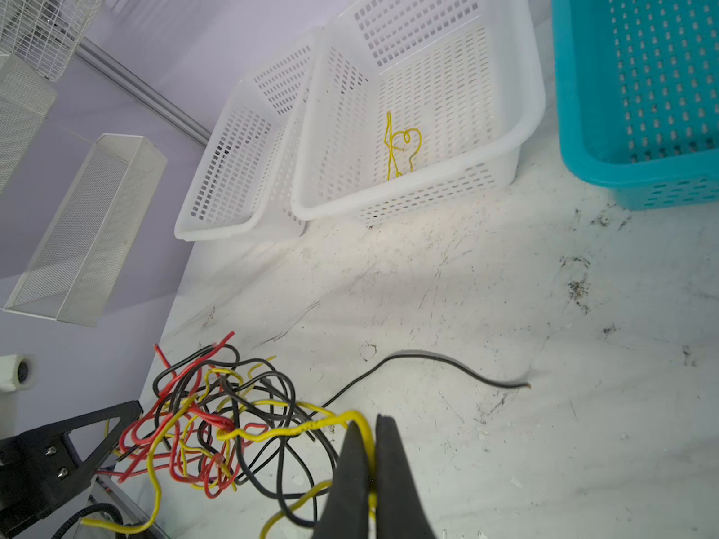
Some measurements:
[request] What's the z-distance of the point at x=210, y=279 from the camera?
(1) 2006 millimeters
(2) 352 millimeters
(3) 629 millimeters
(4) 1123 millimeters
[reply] (3) 629 millimeters
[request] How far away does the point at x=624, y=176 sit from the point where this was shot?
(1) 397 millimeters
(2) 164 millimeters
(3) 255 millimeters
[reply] (2) 164 millimeters
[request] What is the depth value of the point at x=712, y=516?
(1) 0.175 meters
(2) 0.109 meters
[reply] (1) 0.175 meters
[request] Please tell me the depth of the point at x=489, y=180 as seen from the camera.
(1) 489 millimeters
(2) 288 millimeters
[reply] (2) 288 millimeters
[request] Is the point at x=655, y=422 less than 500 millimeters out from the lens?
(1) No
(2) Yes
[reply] (2) Yes
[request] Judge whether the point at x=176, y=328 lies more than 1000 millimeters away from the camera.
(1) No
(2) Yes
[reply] (1) No
